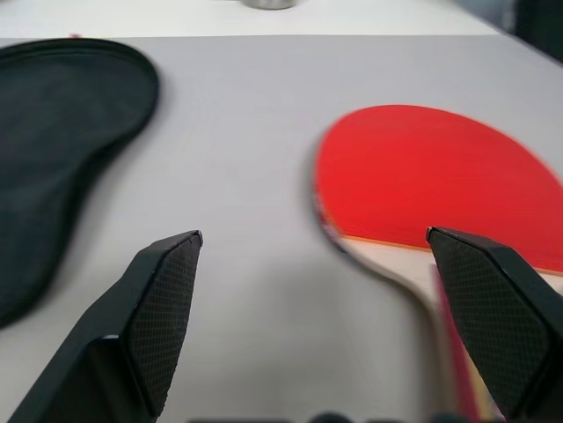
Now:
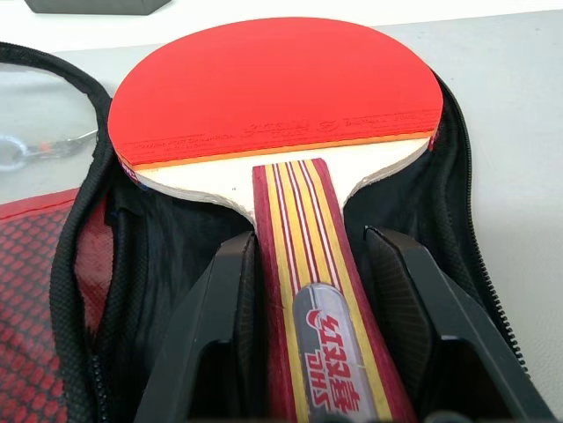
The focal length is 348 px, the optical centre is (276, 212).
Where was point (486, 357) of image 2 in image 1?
on the gripper
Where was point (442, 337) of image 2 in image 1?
on the gripper
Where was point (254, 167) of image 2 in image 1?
moved
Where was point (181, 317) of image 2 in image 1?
on the gripper
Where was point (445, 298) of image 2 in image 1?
on the gripper
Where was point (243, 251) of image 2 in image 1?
on the gripper
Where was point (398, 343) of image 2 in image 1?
on the gripper
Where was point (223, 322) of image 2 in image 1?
on the gripper
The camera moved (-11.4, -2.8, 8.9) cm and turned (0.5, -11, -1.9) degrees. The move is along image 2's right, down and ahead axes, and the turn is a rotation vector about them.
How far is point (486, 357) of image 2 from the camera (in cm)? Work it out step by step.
In image 1: it moves with the camera, so can't triangulate
Depth by eye ~ 5.6 cm
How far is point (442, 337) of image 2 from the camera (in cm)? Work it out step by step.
In image 1: it moves with the camera, so can't triangulate
Depth by eye ~ 5.9 cm
